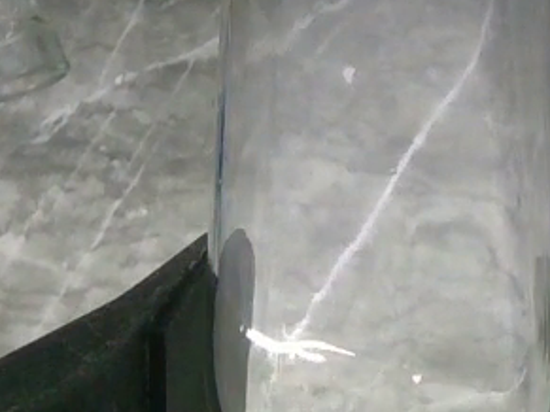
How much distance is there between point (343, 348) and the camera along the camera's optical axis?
0.135m

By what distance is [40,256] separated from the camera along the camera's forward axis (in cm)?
31.5

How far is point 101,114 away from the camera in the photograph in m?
0.300

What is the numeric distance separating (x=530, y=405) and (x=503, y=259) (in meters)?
0.024

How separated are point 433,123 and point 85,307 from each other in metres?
0.201

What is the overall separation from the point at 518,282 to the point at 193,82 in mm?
174

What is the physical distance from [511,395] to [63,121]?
0.703 feet

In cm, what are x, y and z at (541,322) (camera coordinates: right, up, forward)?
(4.5, -2.0, 13.5)

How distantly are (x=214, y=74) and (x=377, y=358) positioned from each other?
0.556 ft

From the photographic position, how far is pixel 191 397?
115 mm

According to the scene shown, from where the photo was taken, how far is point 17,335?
32.2 cm

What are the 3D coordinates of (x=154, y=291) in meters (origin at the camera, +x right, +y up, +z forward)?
(-0.016, -0.012, 0.121)

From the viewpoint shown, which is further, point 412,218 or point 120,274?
point 120,274

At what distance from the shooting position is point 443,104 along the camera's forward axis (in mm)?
141

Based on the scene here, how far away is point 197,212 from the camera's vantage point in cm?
29.4

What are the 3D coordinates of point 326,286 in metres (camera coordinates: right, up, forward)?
(0.009, -0.013, 0.137)

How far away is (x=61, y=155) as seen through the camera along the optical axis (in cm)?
30.6

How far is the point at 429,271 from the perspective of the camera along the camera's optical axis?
13.7 cm

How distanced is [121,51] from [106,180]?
0.045 meters
